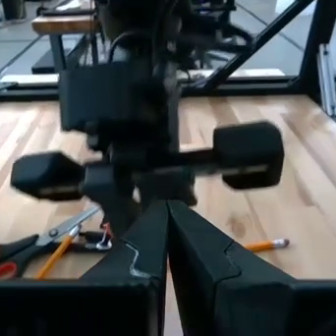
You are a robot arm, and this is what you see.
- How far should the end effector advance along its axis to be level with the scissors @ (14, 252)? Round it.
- 20cm along the approach axis.
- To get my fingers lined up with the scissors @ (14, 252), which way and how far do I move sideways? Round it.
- 15cm left or so.
